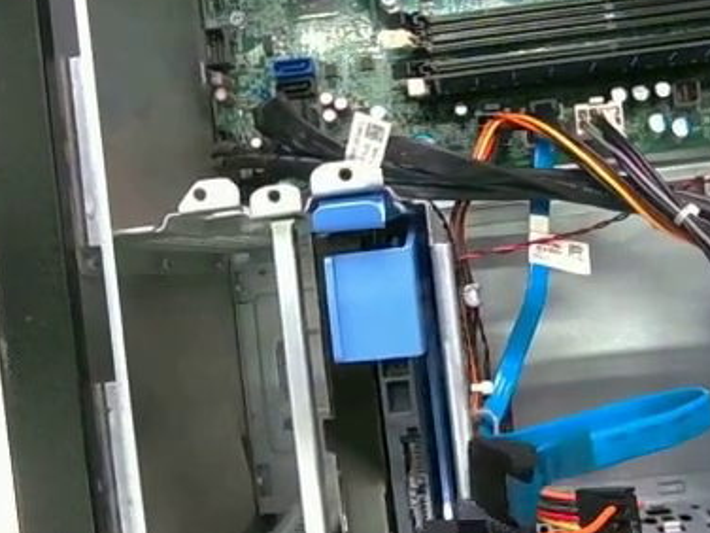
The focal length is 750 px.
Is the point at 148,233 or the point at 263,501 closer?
the point at 148,233

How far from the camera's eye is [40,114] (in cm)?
17.7

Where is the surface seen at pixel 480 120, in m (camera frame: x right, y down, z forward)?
(0.050, -0.058, 0.294)

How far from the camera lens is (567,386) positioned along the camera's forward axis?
32.8cm

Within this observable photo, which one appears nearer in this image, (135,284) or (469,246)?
(135,284)

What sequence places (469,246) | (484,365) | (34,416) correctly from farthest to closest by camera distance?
(469,246) → (484,365) → (34,416)

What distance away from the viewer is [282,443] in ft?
1.119

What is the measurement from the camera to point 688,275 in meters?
0.320

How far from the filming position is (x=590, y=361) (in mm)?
326

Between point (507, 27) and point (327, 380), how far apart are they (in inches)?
7.37

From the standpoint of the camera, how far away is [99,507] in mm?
177

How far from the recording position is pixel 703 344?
31.8cm

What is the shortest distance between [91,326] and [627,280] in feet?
0.762

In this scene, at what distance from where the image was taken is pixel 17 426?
177mm

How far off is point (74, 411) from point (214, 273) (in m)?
0.151

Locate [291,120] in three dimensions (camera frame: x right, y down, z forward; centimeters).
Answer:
(-2.2, -5.2, 27.0)

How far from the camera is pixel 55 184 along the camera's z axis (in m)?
0.176

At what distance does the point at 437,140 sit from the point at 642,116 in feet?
0.286

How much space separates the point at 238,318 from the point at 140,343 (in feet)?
0.359

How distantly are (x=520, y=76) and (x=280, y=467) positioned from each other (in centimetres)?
19.9

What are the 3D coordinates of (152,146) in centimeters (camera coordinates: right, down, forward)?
(-6.6, -3.9, 25.2)

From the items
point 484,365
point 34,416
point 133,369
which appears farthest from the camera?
point 484,365

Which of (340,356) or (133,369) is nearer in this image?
(340,356)
